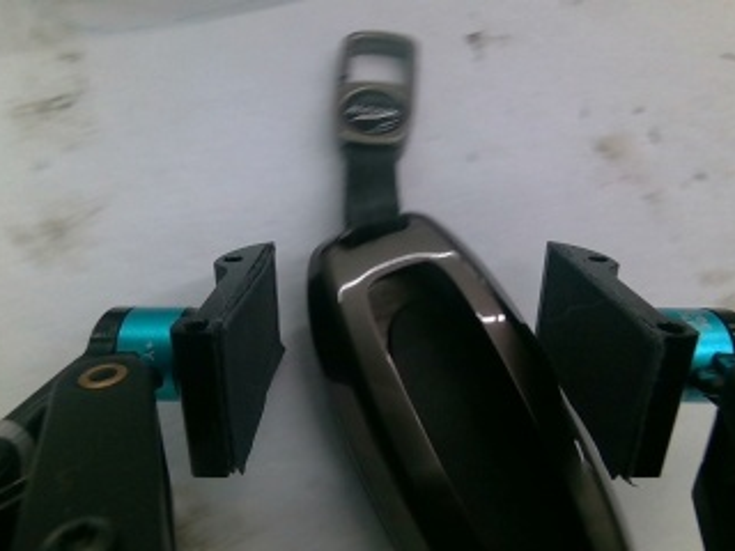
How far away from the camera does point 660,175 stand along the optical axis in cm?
13.4

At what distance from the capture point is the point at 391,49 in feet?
0.472

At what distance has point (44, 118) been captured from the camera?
4.92 inches

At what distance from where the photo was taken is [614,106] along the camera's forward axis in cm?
14.3

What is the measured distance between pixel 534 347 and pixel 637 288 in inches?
1.89

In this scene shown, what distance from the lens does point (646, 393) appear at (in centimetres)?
6.8

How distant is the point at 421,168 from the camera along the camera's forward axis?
0.420ft

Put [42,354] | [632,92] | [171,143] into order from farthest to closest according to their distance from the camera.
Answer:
1. [632,92]
2. [171,143]
3. [42,354]

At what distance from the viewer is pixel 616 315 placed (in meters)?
0.074

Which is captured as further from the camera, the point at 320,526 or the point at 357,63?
the point at 357,63

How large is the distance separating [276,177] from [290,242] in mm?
18

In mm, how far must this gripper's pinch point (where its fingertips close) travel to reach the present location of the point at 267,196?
43

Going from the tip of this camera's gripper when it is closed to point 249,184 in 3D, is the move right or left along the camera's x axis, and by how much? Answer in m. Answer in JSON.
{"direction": "left", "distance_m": 0.039}

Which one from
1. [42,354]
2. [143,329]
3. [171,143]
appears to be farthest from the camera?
[171,143]

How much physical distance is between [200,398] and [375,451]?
0.097 ft

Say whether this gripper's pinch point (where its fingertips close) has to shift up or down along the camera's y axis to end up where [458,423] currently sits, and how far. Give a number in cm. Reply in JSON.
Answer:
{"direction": "down", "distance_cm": 1.8}

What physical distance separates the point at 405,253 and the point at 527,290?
0.130 feet

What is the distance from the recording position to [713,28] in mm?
162

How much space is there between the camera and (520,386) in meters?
0.084

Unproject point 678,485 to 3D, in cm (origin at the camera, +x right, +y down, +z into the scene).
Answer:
(6.4, 4.3, 10.2)

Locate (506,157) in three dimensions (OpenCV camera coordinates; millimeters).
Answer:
(37, -31, 132)

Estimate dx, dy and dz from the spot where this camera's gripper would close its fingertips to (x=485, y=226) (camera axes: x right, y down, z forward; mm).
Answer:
(19, -18, 10)

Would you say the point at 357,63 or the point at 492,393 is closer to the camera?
the point at 492,393

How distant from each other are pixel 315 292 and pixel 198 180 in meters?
0.052

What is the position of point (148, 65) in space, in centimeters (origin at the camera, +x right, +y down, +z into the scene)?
(-6.0, -5.8, 13.5)

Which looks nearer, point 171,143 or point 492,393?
point 492,393
